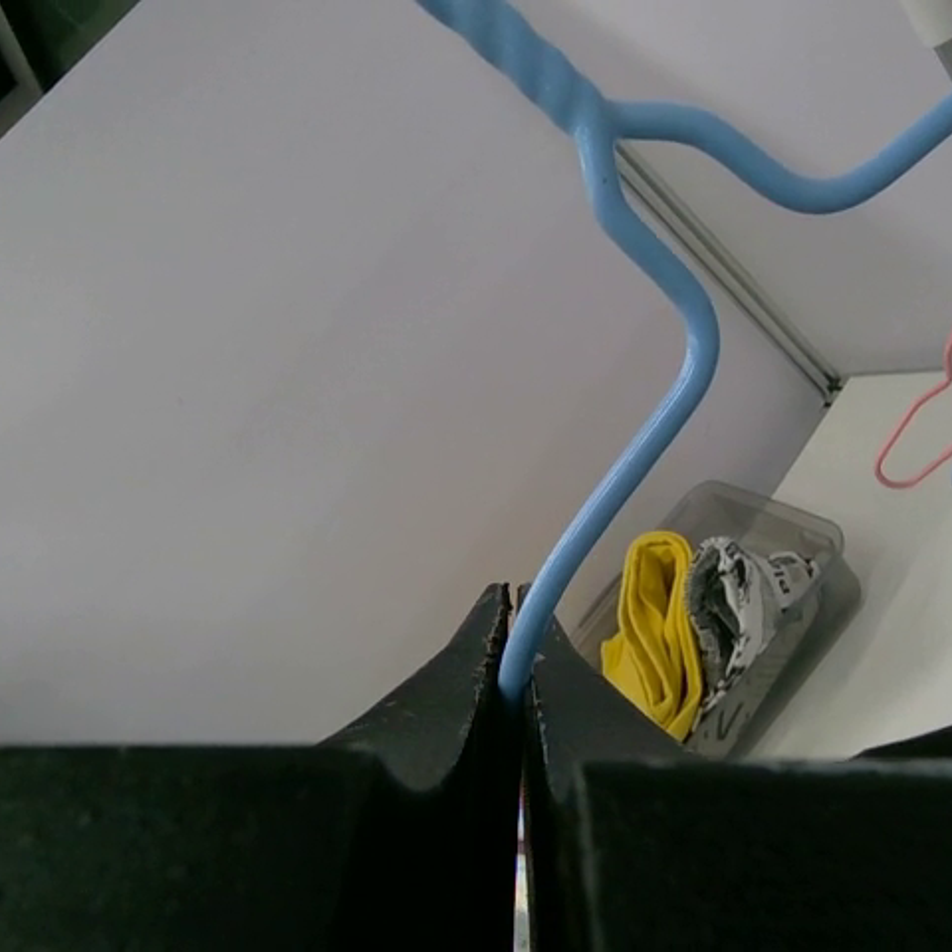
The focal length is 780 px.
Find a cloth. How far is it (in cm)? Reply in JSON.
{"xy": [738, 595], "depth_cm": 70.5}
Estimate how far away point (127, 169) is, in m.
0.798
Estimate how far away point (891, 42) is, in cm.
64.8
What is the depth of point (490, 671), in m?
0.100
